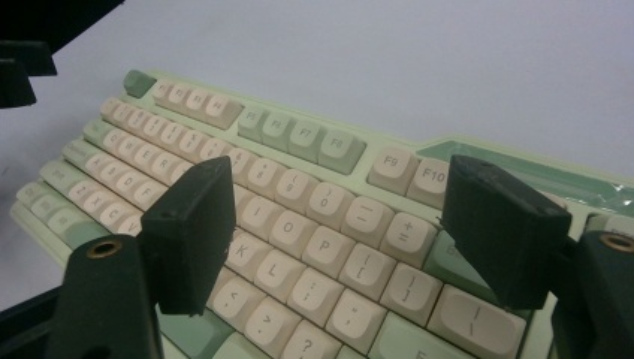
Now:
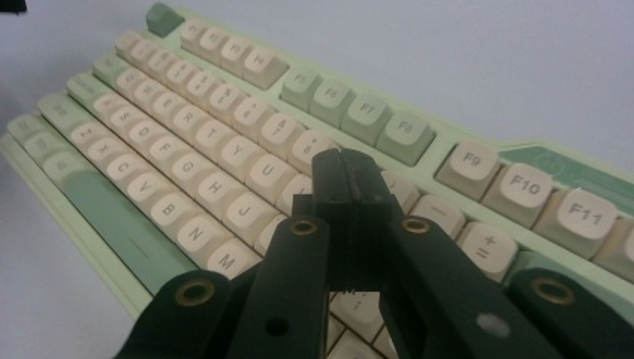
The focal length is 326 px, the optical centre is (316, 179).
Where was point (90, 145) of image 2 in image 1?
[85, 200]
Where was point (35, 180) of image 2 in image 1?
[42, 236]
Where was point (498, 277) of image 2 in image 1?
[417, 256]
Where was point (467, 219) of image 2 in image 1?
[394, 211]
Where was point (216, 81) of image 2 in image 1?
[183, 129]
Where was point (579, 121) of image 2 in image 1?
[501, 112]
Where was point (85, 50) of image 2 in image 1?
[78, 117]
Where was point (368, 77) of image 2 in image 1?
[319, 102]
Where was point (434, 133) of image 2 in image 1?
[364, 144]
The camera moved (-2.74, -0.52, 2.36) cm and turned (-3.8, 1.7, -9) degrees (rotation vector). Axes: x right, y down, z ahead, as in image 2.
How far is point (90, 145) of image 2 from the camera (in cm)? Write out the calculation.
Same point in image 1: (85, 200)
Lens distortion: small
Without the rotation = (85, 200) rotated by (3.8, -1.7, 9) degrees = (71, 141)
Disparity in x = 71 - 90 = -19 px
Pixels from centre = 71 - 316 = -245 px
Depth = (focal length × move right - pixels from centre × move ahead) / disparity = (326 × (-2.74) - (-245) × 2.36) / (-19) = (-893.24 - (-578.2)) / (-19) = -315.04 / (-19) = 16.6 cm
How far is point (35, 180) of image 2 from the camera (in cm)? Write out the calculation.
Same point in image 1: (42, 236)
Lens distortion: small
Without the rotation = (42, 236) rotated by (3.8, -1.7, 9) degrees = (23, 170)
Disparity in x = 23 - 35 = -12 px
Pixels from centre = 23 - 316 = -293 px
Depth = (focal length × move right - pixels from centre × move ahead) / disparity = (326 × (-2.74) - (-293) × 2.36) / (-12) = (-893.24 - (-691.48)) / (-12) = -201.76 / (-12) = 16.8 cm
